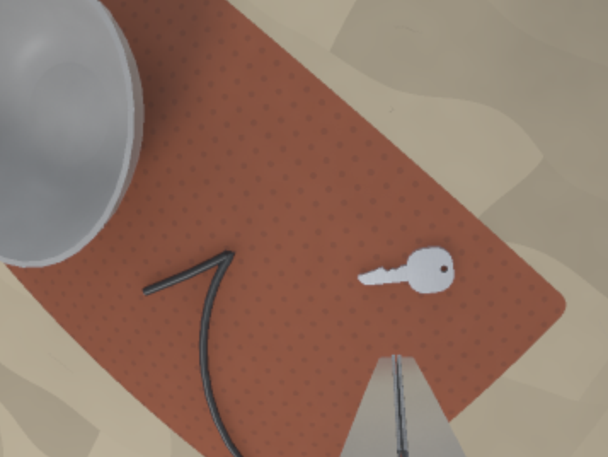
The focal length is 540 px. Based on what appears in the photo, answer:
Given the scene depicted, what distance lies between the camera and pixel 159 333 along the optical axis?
0.30 m

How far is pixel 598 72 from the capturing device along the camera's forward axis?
0.22 m

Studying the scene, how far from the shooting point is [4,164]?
0.932ft

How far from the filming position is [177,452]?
32.0cm

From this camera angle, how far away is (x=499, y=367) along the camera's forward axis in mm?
266

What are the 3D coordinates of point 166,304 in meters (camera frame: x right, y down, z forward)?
(-0.077, 0.043, 0.296)

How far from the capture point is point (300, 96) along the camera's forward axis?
25.6 cm

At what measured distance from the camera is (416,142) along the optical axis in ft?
0.82

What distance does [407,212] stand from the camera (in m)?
0.26

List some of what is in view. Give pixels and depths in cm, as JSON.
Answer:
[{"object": "key", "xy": [418, 271], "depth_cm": 25.9}, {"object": "bowl", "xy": [31, 116], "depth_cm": 28.5}]
